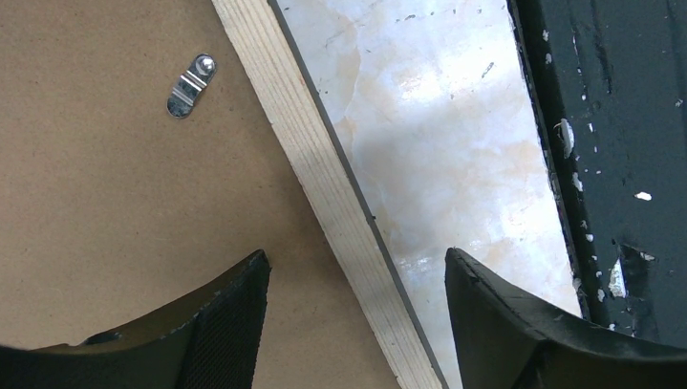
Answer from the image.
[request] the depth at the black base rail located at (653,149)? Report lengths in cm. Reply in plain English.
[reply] Seen from the camera, the black base rail located at (653,149) lies at a depth of 14.4 centimetres.
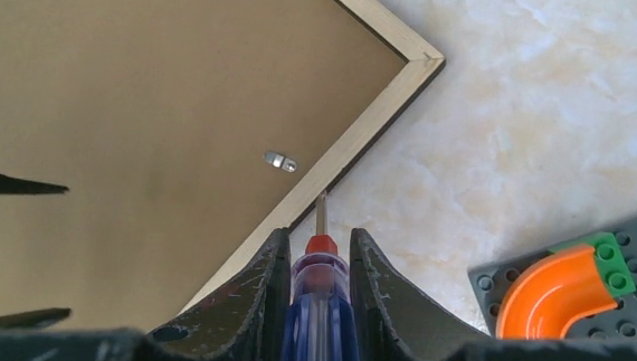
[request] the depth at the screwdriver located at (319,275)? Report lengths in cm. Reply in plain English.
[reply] Seen from the camera, the screwdriver located at (319,275) lies at a depth of 13.6 centimetres.
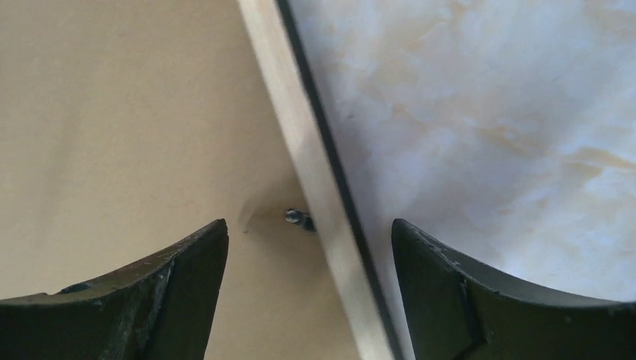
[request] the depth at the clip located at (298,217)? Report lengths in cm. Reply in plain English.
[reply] Seen from the camera, the clip located at (298,217) lies at a depth of 15.9 centimetres.
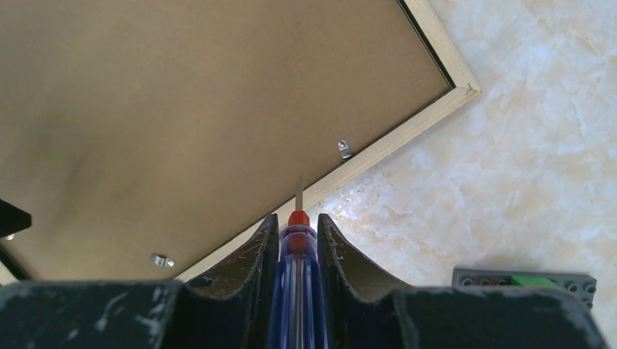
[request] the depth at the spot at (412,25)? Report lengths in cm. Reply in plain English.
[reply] Seen from the camera, the spot at (412,25) lies at a depth of 25.9 centimetres.
